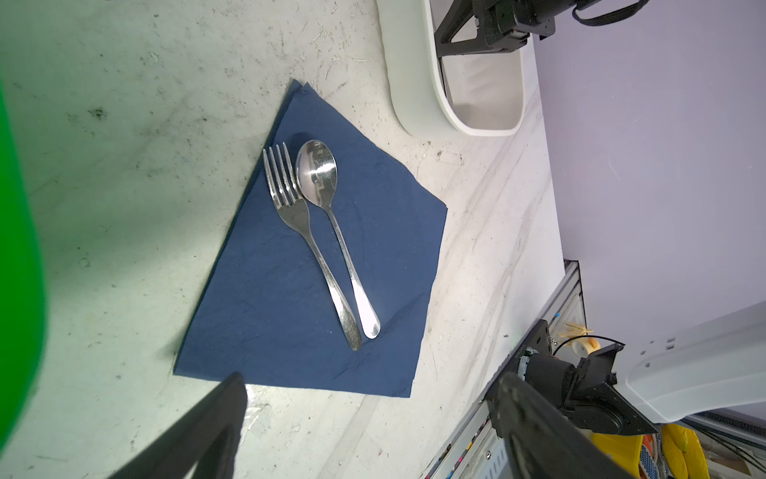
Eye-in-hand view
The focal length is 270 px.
What is the forward (approach-axis) distance from the jaw tips to the fork at <312, 245>? Reply in plain English. -> 122 millimeters in the pointing direction.
What is the Euclidean distance from the gripper fingertips to the paper napkin at <269, 297>? Reply in plain English. -> Close to 122 millimeters.
From the camera, how far is the spoon at <340, 243>? Reply in plain English. -> Its depth is about 225 millimeters.
Lateral offset direction of the spoon at <340, 243> relative to the TCP: left or right? Reply in plain English. -> Easy: left.
